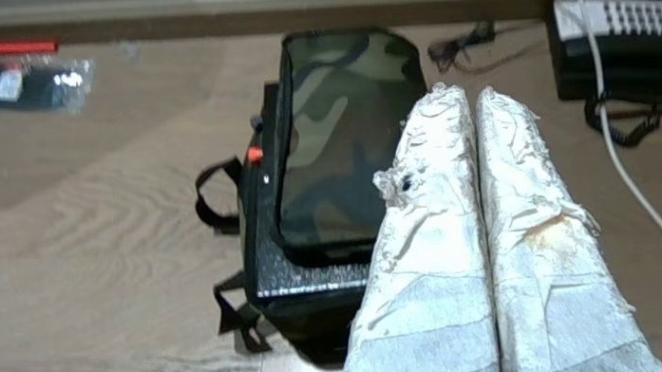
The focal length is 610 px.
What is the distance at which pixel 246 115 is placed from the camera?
927 millimetres

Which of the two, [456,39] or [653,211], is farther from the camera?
[456,39]

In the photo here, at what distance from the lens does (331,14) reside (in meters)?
0.945

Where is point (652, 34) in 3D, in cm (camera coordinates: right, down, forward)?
(44.3, -20.8, 78.3)

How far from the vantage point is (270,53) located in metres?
0.978

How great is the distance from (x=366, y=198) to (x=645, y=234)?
37.5 cm

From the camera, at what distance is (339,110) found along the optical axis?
686mm

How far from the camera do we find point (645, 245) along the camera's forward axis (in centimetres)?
72.2

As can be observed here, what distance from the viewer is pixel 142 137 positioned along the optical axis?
93.9 centimetres

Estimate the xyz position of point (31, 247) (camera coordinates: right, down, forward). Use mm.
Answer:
(-391, 79, 880)

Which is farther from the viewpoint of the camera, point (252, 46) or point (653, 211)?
point (252, 46)

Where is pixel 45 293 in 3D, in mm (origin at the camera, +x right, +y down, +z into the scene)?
(-357, 134, 843)

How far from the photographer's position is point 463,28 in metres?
0.928

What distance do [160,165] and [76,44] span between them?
0.299 meters

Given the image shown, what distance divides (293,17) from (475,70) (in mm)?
296

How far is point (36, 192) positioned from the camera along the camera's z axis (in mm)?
924

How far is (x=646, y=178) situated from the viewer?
0.762m

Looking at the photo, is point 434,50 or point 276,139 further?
point 434,50

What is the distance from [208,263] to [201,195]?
0.091 meters

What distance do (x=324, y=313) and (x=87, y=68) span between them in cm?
63.3

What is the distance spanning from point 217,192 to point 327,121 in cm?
25.6
